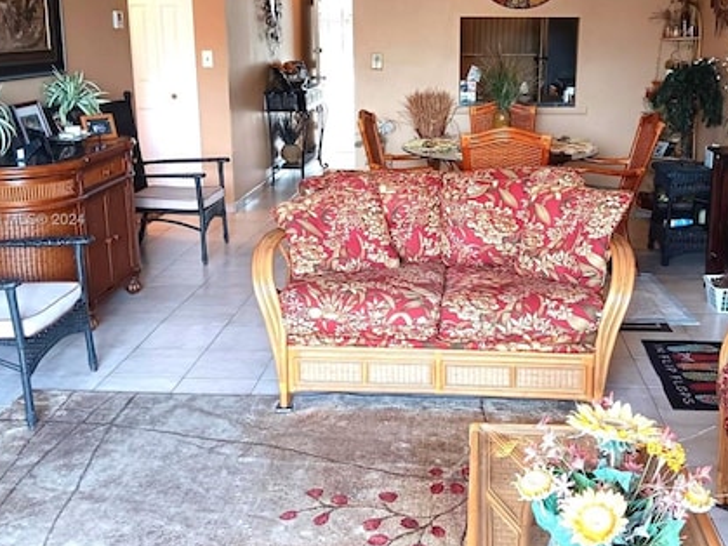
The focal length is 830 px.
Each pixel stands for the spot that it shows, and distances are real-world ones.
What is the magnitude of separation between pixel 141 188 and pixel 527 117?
2678 millimetres

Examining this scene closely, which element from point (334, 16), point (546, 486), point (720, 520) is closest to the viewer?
point (546, 486)

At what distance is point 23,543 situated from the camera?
8.41 ft

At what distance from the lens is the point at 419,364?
10.8ft

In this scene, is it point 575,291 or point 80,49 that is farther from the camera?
point 80,49

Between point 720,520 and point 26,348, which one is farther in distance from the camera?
point 26,348

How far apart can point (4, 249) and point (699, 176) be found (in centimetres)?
400

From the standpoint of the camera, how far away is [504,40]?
6.66 meters

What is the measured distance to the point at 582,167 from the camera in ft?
16.3

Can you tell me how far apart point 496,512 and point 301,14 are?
8.51 m

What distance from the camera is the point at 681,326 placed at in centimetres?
420

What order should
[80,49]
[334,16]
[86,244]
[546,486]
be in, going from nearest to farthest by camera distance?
1. [546,486]
2. [86,244]
3. [80,49]
4. [334,16]

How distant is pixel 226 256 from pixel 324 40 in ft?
17.7

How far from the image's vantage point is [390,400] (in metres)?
3.45

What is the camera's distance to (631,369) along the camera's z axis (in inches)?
145

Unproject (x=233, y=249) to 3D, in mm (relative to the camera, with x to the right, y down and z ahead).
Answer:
(-914, -170, 5919)

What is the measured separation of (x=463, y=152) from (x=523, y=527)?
281cm

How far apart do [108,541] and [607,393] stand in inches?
78.5

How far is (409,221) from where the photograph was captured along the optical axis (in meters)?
3.68

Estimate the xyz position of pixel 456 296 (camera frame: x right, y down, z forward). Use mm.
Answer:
(361, 91, 3234)

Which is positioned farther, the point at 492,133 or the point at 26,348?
the point at 492,133

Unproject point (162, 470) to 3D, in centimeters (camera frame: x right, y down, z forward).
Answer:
(-69, 68, 296)

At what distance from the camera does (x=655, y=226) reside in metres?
5.42
